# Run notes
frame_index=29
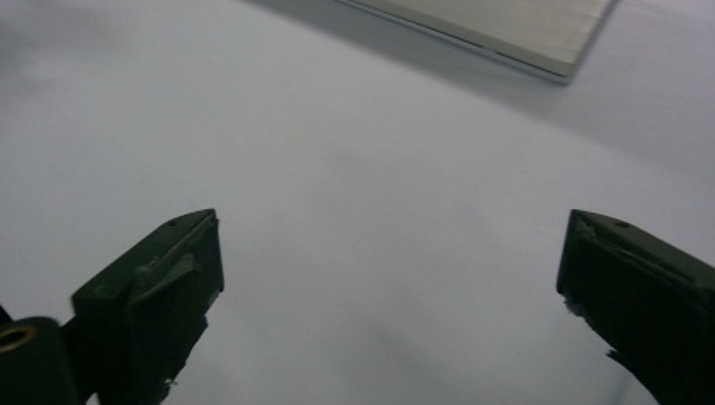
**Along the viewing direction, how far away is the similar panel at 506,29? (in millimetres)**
Looks like 257 mm.

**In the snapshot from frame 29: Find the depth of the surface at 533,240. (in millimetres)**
179 mm or so.

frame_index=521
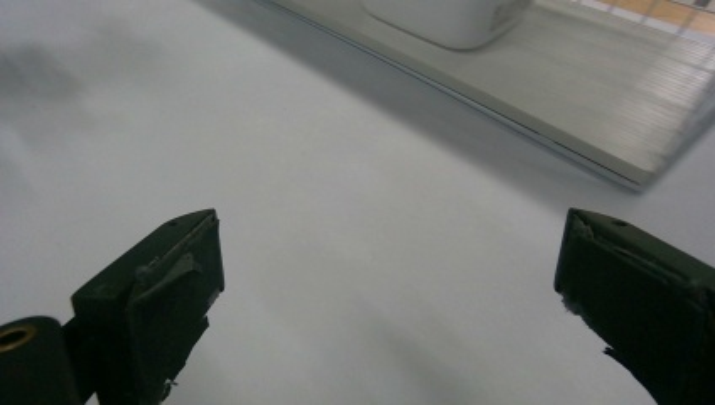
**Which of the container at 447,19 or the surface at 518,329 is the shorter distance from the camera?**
Going with the surface at 518,329.

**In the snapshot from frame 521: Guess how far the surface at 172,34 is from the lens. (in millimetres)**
324 mm from the camera.

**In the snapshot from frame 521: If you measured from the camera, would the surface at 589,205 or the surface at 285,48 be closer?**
The surface at 589,205 is the nearer one.

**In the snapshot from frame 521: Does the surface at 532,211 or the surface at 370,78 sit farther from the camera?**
The surface at 370,78 is the more distant one.

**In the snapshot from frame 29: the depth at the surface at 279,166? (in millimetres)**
Estimated at 210 mm.

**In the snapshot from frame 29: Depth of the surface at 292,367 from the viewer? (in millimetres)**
149 mm from the camera.

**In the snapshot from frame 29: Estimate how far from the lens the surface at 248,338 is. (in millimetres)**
It's 155 mm away.

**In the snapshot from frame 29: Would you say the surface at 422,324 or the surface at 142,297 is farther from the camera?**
The farther one is the surface at 422,324.

